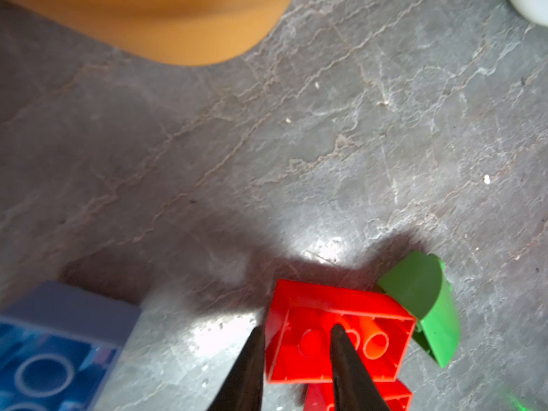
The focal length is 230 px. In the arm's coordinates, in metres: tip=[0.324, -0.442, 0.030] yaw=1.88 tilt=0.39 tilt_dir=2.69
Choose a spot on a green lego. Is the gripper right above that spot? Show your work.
Green lego: at (414, 282)
Where the gripper would land: (295, 340)
Error right in the image ≈ 0.062 m
Error up in the image ≈ 0.012 m
Image right, in the arm's axes = (cos(yaw), sin(yaw)) = (cos(1.88), sin(1.88)) = (-0.304, 0.953)
Image up, in the arm's axes = (-sin(yaw), cos(yaw)) = (-0.953, -0.304)
Move = error right · image right + error up · image up = 0.062 · (-0.304, 0.953) + 0.012 · (-0.953, -0.304) = (-0.030, 0.055) m
Target = tip + move = (0.324, -0.442) + (-0.030, 0.055) = (0.294, -0.387) m
Length of the move = √((-0.030)² + 0.055²) = 0.063 m
Lined up (within 0.02 m)? 0.063 ≥ 0.02, so no
